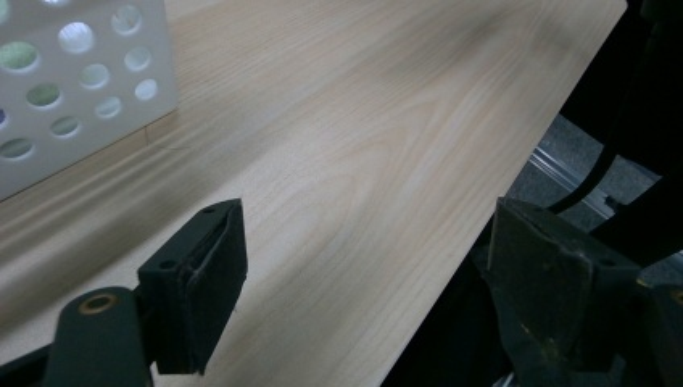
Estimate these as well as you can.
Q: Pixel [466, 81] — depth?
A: about 22.5 cm
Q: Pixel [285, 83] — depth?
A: about 18.3 cm
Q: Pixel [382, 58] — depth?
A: about 21.4 cm
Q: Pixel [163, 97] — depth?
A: about 14.2 cm
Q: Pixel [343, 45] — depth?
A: about 20.9 cm
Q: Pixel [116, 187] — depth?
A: about 13.4 cm
